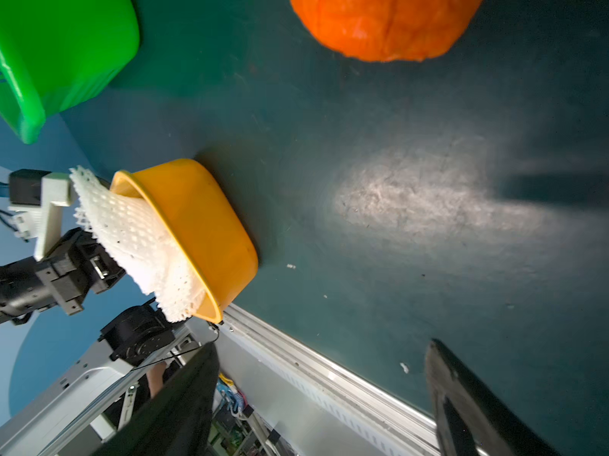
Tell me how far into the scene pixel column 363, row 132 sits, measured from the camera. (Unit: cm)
13.7 cm
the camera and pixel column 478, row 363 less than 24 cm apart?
Yes
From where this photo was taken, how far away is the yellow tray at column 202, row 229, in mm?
237 mm
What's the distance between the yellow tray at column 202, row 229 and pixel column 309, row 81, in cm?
15.5 cm
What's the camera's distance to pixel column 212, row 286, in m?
0.237 m
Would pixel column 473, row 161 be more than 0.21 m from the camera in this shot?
No
